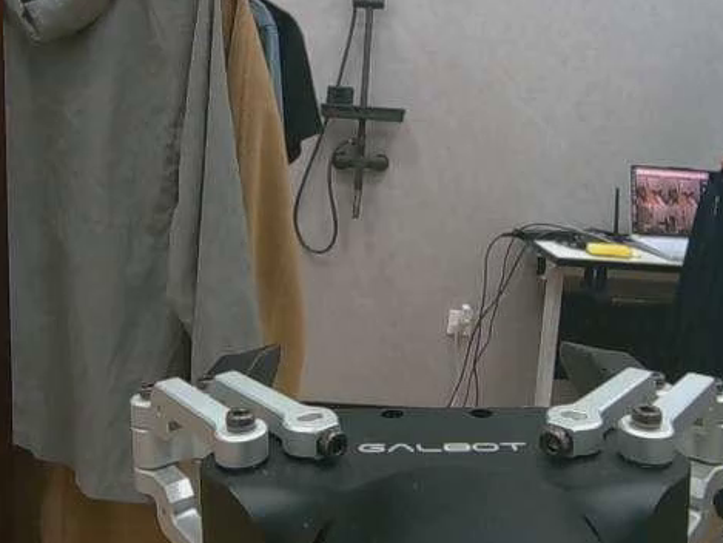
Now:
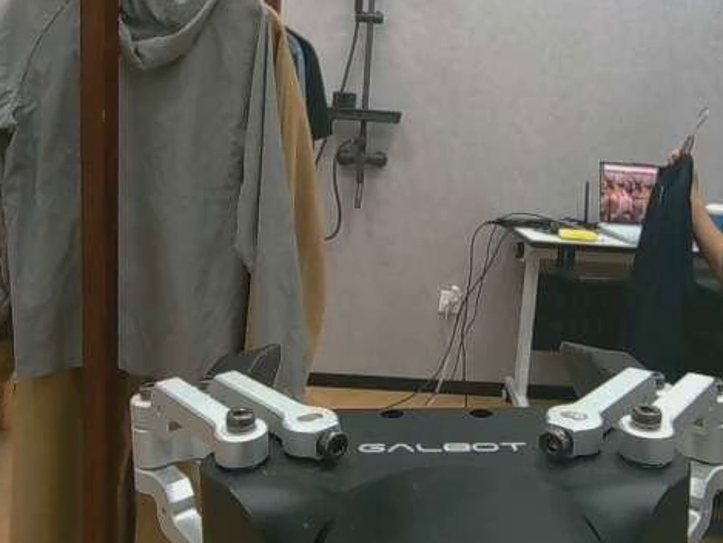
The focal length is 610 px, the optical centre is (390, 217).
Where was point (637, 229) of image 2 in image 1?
[678, 243]
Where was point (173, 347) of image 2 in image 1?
[89, 423]
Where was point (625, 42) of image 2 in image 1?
[657, 30]
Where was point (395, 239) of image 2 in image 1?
[398, 253]
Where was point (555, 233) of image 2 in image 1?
[583, 248]
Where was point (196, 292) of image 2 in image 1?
[118, 351]
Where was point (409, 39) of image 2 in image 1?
[413, 27]
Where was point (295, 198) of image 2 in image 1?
[258, 218]
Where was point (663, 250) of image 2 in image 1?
[719, 271]
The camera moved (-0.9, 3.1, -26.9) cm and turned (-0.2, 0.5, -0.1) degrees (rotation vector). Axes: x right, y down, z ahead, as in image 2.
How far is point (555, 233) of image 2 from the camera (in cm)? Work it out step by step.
In image 1: (583, 248)
Lens distortion: small
With the camera's turn undone = (583, 248) rotated by (0.2, -0.5, 0.1) degrees = (577, 246)
Parallax in x = 577 - 555 = 22 px
Pixels from centre = 577 - 390 = 187 px
Depth = (focal length * move right - pixels from centre * move ahead) / parallax = (610 * (-0.9) - 187 * (-26.9)) / 22 = (-549 - (-5030.3)) / 22 = 4481.3 / 22 = 203.7 cm
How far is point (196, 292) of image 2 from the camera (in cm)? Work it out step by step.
In image 1: (118, 351)
Lens distortion: small
With the camera's turn undone = (118, 351) rotated by (0.2, -0.5, 0.1) degrees = (112, 349)
Parallax in x = 112 - 196 = -84 px
Pixels from centre = 112 - 390 = -278 px
Depth = (focal length * move right - pixels from centre * move ahead) / parallax = (610 * (-0.9) - (-278) * (-26.9)) / (-84) = (-549 - 7478.2) / (-84) = -8027.2 / (-84) = 95.6 cm
